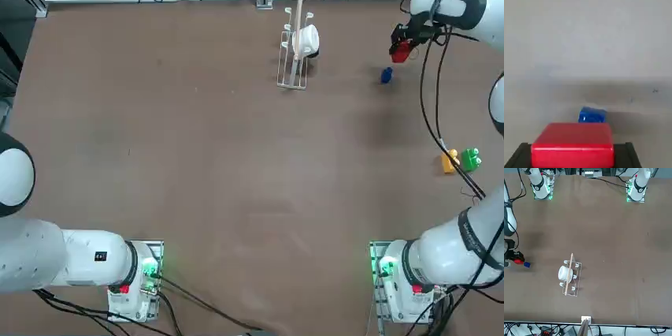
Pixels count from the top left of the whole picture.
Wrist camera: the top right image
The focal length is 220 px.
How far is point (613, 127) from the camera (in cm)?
30.1
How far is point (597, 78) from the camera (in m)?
0.297
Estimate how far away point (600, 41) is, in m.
0.294
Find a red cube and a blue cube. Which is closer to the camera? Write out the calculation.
Red cube: at (572, 164), depth ≈ 12.4 cm
Blue cube: at (591, 114), depth ≈ 26.9 cm
Comparison: 12.4 < 26.9
Answer: red cube
